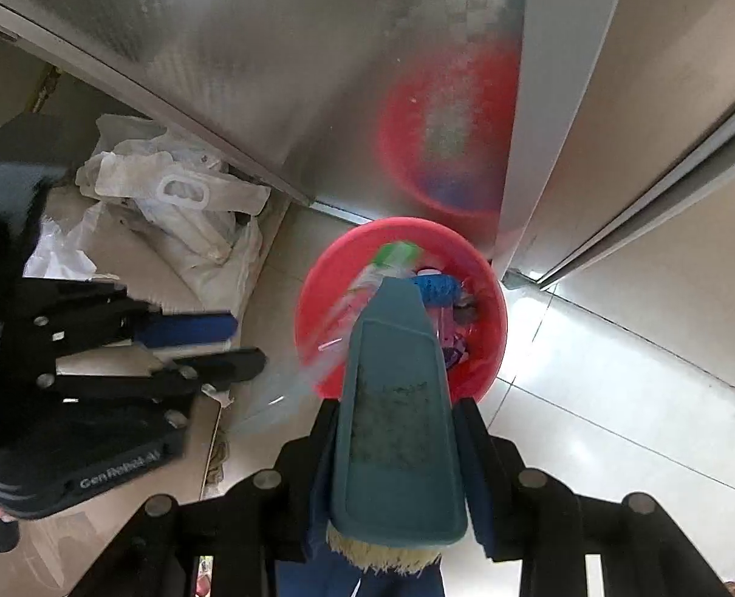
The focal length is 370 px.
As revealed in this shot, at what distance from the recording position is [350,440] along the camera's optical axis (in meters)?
0.09

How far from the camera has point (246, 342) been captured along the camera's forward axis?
0.64 metres

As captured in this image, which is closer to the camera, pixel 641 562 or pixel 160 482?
pixel 641 562

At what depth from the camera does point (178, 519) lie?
6.3 cm

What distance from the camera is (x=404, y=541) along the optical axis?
2.98 inches

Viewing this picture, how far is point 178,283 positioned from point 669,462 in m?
0.87

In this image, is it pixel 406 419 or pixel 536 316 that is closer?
pixel 406 419

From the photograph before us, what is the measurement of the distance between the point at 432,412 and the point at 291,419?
559mm

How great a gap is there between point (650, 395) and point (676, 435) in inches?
4.24

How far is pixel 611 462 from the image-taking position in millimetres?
490

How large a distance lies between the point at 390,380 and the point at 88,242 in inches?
16.55

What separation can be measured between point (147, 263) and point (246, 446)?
38.9cm

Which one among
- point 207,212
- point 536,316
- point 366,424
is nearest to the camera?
point 366,424

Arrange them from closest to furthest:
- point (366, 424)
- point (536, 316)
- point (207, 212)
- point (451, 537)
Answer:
point (451, 537) → point (366, 424) → point (207, 212) → point (536, 316)

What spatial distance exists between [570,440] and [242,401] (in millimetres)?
582

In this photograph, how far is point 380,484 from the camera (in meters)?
0.08

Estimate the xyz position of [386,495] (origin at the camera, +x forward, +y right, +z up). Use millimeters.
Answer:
(82, 4, -48)

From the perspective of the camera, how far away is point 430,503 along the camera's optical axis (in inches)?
3.21

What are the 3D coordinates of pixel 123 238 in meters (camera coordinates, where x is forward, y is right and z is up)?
(0.398, -0.316, 0.079)

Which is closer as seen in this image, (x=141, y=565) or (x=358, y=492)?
(x=141, y=565)

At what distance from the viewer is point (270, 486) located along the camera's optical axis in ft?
0.23

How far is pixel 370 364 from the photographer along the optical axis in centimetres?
12.1

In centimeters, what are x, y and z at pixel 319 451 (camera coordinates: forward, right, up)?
(8.6, -1.2, -3.8)
